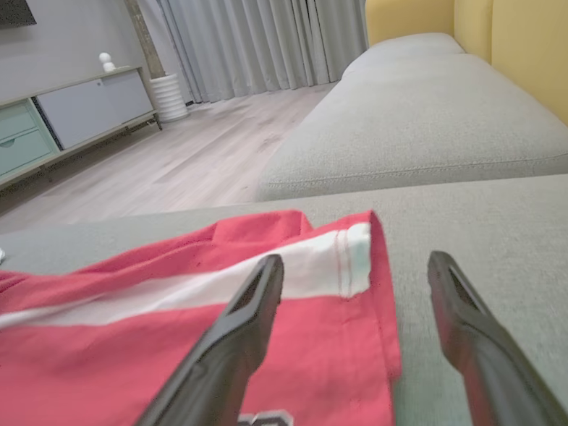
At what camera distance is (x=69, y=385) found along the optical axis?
7.88 inches

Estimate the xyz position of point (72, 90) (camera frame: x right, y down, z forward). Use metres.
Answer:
(-1.272, -0.742, 2.460)

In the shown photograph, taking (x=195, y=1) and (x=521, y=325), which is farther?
(x=195, y=1)

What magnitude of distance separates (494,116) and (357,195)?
369mm

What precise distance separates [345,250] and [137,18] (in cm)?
362.6

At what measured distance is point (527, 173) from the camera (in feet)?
1.56

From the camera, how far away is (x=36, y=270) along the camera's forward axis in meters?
0.41

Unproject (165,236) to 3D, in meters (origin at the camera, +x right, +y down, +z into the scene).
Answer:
(-0.125, 0.027, 0.411)

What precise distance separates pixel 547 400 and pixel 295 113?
2728mm

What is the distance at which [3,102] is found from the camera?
2.08 metres

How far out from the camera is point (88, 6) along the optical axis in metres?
3.07

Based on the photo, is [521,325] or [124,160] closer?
[521,325]

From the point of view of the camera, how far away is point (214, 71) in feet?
12.94

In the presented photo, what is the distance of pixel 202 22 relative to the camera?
3.76 meters

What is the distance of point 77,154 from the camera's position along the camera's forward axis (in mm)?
3005

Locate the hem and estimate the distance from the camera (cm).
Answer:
(386, 294), 18.3 cm

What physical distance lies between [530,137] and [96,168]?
2513 mm

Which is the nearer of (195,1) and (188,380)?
(188,380)
